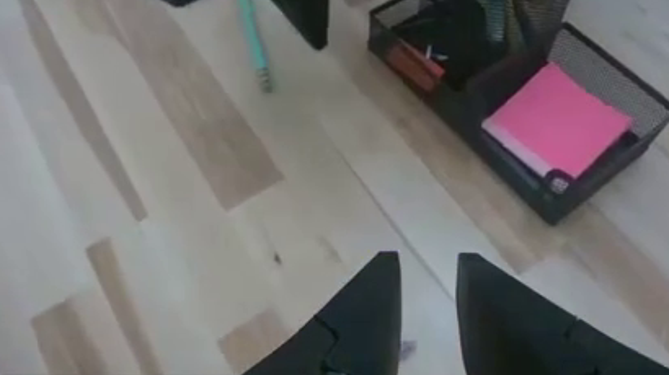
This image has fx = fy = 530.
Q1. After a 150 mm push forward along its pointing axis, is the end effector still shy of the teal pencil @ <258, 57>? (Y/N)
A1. Y

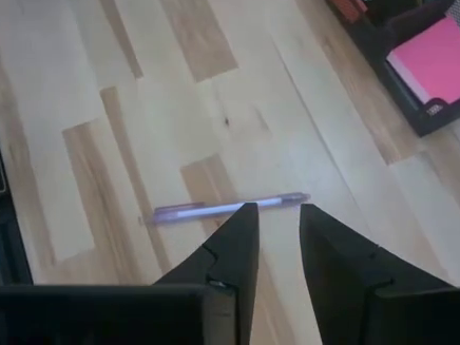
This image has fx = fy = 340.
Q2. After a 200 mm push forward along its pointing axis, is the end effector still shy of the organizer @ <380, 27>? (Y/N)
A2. Y

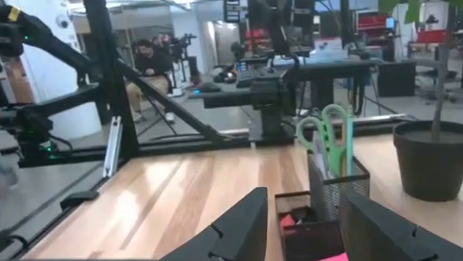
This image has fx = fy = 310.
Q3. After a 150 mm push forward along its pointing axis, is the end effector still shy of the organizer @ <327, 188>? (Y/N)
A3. Y

